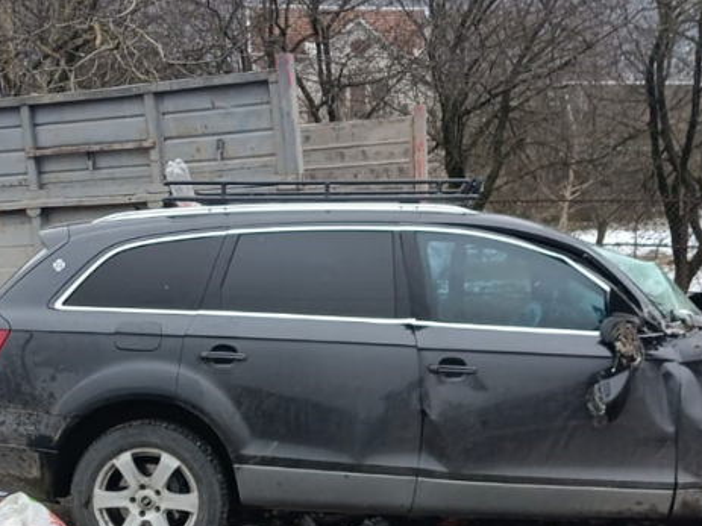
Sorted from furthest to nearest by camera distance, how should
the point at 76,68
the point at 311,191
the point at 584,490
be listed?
the point at 76,68, the point at 311,191, the point at 584,490

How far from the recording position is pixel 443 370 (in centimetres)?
537

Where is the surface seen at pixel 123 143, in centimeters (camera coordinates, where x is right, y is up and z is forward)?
(-151, 79, 762)

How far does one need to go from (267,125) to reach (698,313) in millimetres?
2915

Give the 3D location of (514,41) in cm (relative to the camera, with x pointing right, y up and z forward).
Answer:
(232, 314, 1664)

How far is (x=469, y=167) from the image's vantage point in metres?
18.2

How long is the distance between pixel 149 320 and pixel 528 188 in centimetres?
1443

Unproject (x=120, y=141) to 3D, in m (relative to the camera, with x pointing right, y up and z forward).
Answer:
(-1.53, 0.80, 7.63)

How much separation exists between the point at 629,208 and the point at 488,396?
1448 cm

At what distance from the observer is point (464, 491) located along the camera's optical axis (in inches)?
212

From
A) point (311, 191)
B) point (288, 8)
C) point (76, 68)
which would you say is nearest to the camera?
point (311, 191)

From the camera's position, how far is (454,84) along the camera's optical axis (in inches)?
648

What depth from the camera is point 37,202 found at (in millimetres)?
7692

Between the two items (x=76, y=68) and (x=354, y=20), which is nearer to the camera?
(x=76, y=68)

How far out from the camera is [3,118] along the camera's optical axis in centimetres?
781

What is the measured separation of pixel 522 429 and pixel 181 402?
1611 millimetres

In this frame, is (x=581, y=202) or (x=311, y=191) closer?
(x=311, y=191)

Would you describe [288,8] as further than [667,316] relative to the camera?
Yes

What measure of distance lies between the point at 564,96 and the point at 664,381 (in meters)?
13.4

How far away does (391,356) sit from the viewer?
17.7 feet

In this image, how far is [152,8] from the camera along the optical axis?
14158mm

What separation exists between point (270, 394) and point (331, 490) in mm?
539

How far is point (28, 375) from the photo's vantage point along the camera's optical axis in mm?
5632
